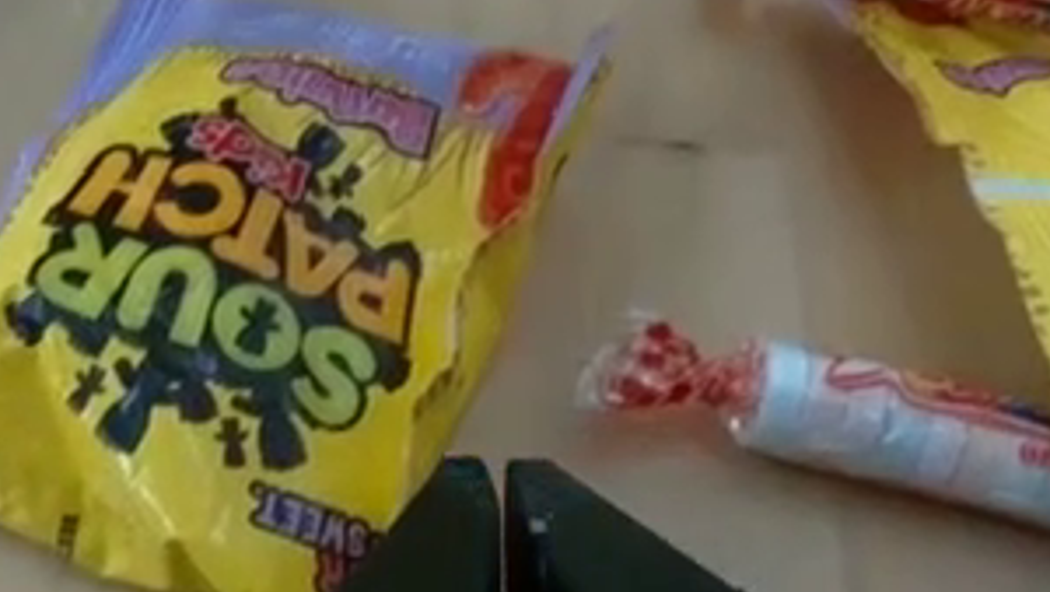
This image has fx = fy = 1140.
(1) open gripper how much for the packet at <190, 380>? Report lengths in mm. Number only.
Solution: 52
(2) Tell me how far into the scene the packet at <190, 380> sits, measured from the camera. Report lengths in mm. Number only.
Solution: 104
